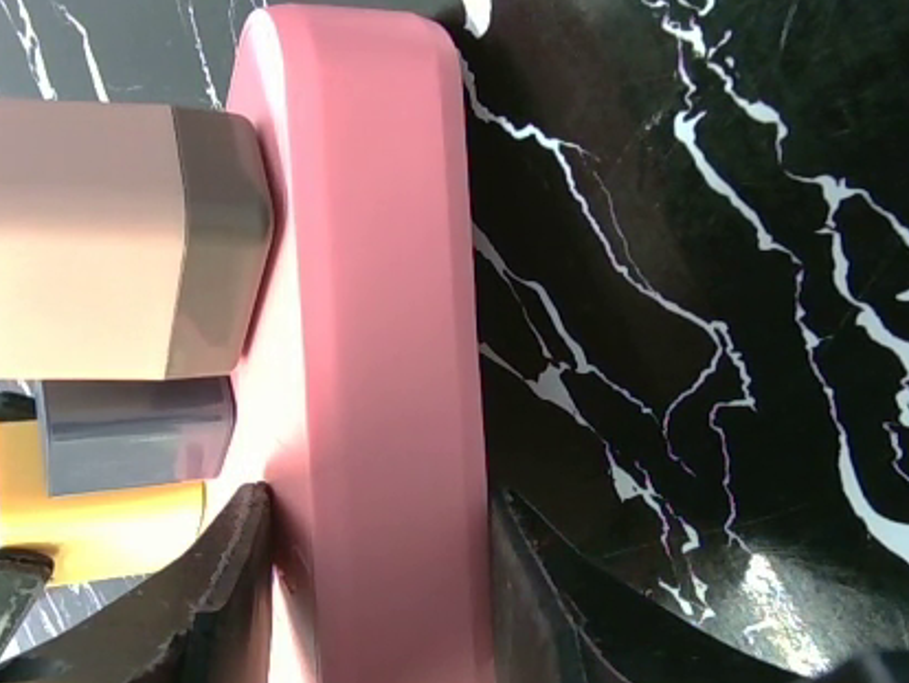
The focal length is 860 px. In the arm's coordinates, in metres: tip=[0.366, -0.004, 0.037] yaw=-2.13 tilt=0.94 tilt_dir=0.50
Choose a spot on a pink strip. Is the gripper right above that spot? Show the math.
Pink strip: at (367, 405)
Where the gripper would land: (508, 446)
Offset right in the image ≈ 0.009 m (measured parallel to the ground, though from here the point appears left of the landing spot)
Offset up in the image ≈ 0.026 m
Image right, in the arm's axes = (cos(yaw), sin(yaw)) = (cos(-2.13), sin(-2.13)) = (-0.531, -0.848)
Image up, in the arm's axes = (-sin(yaw), cos(yaw)) = (0.848, -0.531)
Move = offset right · image right + offset up · image up = 0.009 · (-0.531, -0.848) + 0.026 · (0.848, -0.531) = (0.017, -0.021) m
Target = tip + move = (0.366, -0.004) + (0.017, -0.021) = (0.383, -0.025) m
Distance to move = √(0.017² + (-0.021)²) = 0.027 m
Lined up (within 0.02 m)? 0.027 ≥ 0.02, so no
